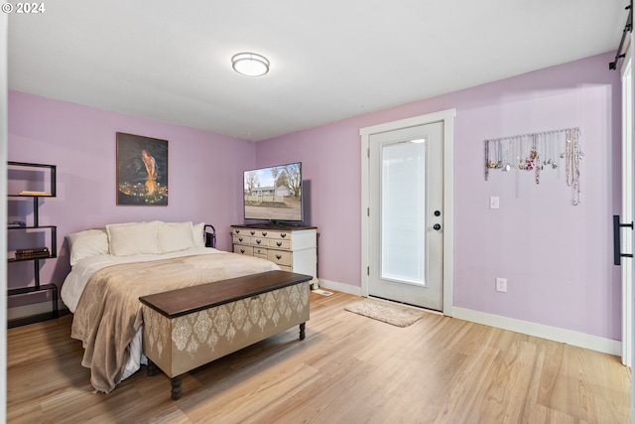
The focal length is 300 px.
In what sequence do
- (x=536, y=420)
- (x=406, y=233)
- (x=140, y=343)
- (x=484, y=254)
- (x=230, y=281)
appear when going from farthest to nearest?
(x=406, y=233) → (x=484, y=254) → (x=230, y=281) → (x=140, y=343) → (x=536, y=420)

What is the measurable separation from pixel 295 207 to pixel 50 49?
2.78 m

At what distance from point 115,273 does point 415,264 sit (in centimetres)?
290

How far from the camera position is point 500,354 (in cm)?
230

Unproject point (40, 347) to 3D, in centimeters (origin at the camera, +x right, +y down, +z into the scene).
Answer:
(-225, 109, 245)

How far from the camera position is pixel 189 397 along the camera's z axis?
1.80 metres

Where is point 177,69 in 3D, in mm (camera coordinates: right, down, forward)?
(-1192, -1213, 2564)

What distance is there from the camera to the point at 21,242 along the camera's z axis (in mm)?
3074

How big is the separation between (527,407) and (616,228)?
3.56ft

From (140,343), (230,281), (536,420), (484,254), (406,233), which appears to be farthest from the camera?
(406,233)

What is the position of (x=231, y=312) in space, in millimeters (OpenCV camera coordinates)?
(-579, 676, 2039)

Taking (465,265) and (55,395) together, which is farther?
(465,265)

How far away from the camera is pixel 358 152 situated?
3887 millimetres

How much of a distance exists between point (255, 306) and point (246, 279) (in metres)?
0.33

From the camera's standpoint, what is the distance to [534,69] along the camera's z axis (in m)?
2.59

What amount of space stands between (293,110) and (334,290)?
95.0 inches

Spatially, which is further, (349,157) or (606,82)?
(349,157)

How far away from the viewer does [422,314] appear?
3.17 meters

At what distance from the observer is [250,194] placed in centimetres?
468

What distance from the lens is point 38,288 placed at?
3.01 meters

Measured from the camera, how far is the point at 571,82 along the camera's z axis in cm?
246

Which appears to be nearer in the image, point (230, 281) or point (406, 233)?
point (230, 281)

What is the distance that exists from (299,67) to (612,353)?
3317mm
